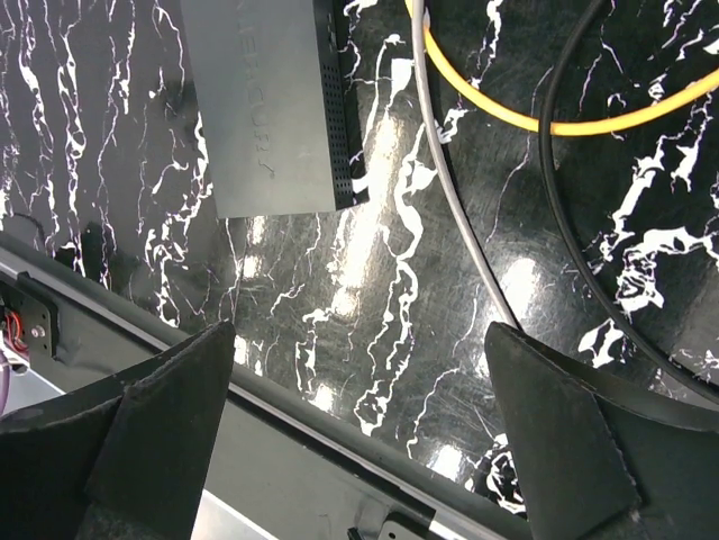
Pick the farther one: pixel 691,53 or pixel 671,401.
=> pixel 691,53
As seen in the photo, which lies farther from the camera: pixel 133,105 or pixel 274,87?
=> pixel 133,105
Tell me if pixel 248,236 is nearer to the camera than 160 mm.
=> no
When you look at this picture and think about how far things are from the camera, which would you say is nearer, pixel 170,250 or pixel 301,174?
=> pixel 301,174
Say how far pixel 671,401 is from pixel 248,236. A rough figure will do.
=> about 304 mm
